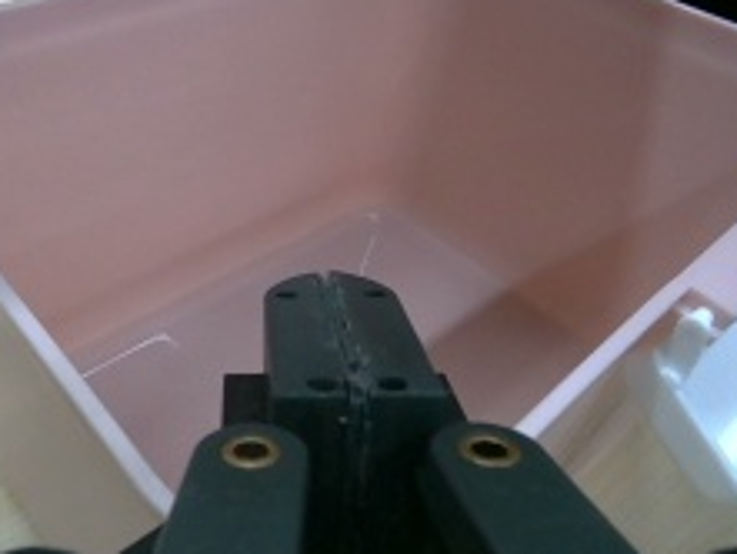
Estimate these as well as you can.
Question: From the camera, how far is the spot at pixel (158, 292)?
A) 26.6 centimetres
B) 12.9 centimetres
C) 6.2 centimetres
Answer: A) 26.6 centimetres

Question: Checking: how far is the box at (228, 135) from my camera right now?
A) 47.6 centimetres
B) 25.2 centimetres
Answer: B) 25.2 centimetres

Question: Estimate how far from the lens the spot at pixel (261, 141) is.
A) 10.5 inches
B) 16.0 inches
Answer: A) 10.5 inches

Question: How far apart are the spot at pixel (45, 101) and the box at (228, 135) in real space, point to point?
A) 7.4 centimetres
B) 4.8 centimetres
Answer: A) 7.4 centimetres

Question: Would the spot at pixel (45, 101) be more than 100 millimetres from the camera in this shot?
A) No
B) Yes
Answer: B) Yes

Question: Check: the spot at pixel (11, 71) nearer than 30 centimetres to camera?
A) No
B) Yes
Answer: B) Yes

